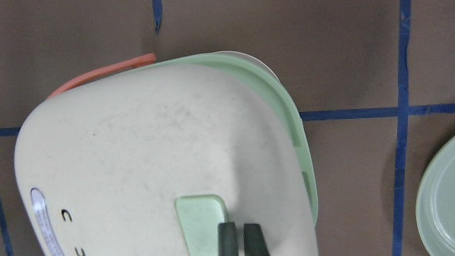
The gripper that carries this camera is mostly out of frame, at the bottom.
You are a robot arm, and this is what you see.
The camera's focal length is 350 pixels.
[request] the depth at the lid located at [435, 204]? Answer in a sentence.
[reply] Seen from the camera, the lid located at [435, 204] lies at a depth of 14.3 inches.
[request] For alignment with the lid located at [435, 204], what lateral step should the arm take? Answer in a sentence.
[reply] The lateral move that lines the hand up with the lid located at [435, 204] is 8.6 inches to the right.
